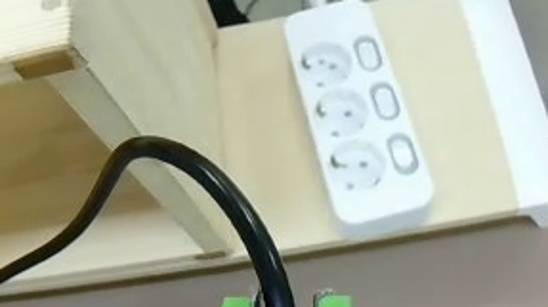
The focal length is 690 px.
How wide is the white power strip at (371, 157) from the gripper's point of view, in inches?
2.7 inches
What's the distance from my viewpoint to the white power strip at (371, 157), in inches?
18.2 inches
